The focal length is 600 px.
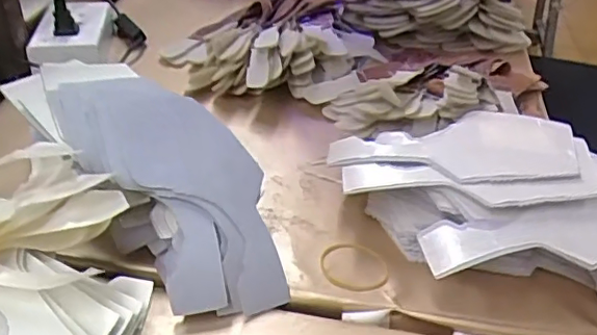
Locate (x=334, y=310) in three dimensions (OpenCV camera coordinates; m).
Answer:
(0.024, 0.096, 0.405)

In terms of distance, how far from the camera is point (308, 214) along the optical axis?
0.47 metres

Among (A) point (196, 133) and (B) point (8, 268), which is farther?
(A) point (196, 133)

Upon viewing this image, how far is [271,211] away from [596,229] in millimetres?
229

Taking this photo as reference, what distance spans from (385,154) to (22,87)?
0.28m

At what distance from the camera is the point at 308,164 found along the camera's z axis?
20.49 inches

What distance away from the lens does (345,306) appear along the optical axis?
406mm

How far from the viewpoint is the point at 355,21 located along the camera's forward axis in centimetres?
70.7

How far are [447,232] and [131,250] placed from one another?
21.7 centimetres

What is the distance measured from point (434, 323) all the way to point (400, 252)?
61 millimetres

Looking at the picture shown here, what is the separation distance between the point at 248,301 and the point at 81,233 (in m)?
0.11

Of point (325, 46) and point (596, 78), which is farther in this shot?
point (596, 78)

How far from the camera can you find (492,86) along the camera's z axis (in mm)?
518

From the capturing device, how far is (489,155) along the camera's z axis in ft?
1.42

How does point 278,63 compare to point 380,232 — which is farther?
point 278,63

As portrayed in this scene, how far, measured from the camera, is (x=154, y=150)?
1.389 ft

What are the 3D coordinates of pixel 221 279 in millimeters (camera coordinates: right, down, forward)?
(-50, 72, 389)

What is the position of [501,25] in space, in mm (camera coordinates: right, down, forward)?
(229, -160, 678)

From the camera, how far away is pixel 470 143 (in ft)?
1.46

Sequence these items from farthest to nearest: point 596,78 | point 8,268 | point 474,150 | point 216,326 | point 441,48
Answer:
point 596,78 > point 441,48 > point 474,150 > point 216,326 > point 8,268

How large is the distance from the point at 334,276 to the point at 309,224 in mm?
56

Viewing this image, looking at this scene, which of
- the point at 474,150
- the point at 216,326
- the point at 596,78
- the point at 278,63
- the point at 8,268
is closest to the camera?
the point at 8,268

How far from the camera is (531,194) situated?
15.74 inches
